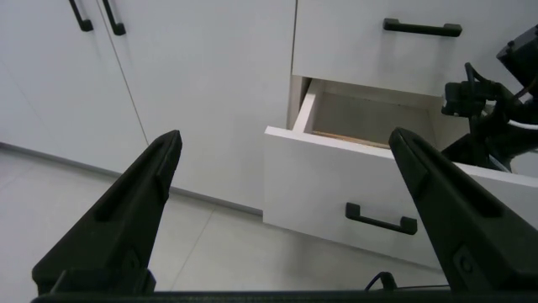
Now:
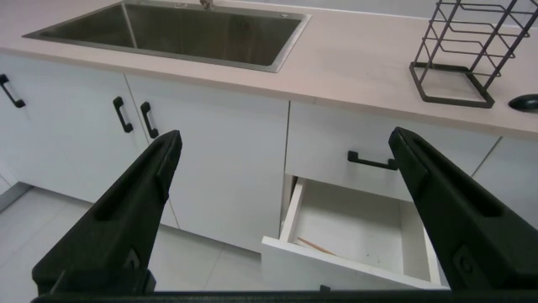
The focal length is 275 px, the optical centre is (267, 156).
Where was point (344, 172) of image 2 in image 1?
[373, 61]
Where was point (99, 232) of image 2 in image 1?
on the gripper
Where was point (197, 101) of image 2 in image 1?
out of view
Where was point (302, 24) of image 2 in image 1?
out of view
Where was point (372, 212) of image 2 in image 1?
hidden
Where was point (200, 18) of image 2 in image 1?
out of view
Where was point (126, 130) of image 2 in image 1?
[84, 30]
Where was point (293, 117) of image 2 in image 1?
out of view
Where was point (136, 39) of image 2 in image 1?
out of view
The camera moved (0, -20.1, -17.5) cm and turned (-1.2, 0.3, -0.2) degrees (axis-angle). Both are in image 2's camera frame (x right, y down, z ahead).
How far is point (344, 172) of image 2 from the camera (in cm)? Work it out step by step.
Match in image 1: (373, 61)
Lens distortion: small
Corrected for the turn = (373, 61) rotated by (1.2, -0.3, 0.2) degrees = (372, 55)
Parallax in y = 55 - 172 = -117 px
Pixels from centre = 55 - 156 = -101 px
Depth = (focal length * move down - pixels from centre * move ahead) / parallax = (275 * (-20.1) - (-101) * (-17.5)) / (-117) = (-5527.5 - 1767.5) / (-117) = -7295 / (-117) = 62.4 cm
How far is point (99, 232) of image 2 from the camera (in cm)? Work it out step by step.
Match in image 1: it moves with the camera, so can't triangulate
Depth by eye: about 7.4 cm
